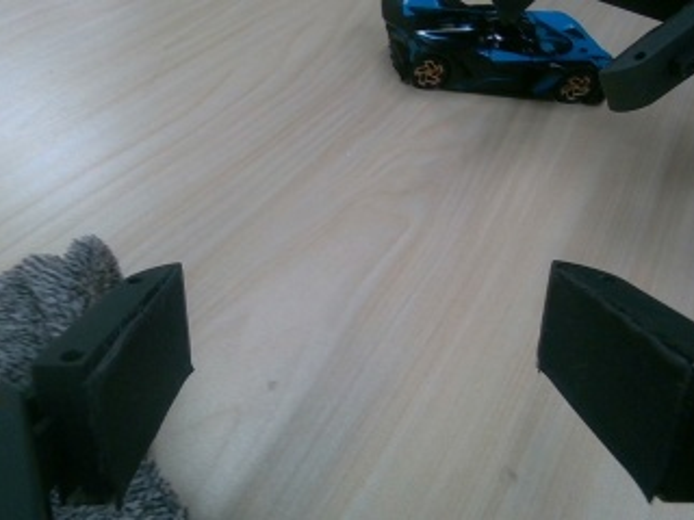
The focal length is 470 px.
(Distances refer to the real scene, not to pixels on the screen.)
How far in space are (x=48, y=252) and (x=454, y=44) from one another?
23.9 centimetres

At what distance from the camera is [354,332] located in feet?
0.61

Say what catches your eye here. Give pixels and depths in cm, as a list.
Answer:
- blue toy car (493, 48): 28.2 cm

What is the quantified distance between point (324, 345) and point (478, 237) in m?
0.09

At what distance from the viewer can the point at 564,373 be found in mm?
90

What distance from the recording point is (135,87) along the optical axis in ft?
0.85

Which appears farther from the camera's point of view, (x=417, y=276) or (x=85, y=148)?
(x=85, y=148)

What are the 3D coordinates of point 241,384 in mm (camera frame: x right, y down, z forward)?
(-38, 45, 168)

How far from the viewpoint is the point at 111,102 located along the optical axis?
25.0 centimetres

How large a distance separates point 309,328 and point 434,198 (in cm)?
9.7

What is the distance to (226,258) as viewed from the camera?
0.652 feet

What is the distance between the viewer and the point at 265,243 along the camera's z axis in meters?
0.21

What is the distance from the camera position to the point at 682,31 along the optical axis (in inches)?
6.16

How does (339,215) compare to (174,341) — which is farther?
(339,215)

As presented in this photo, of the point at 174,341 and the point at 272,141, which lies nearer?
the point at 174,341

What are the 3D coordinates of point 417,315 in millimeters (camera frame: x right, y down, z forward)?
(28, 23, 195)

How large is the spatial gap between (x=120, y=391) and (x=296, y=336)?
11.5 cm

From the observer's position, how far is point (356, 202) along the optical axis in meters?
0.23
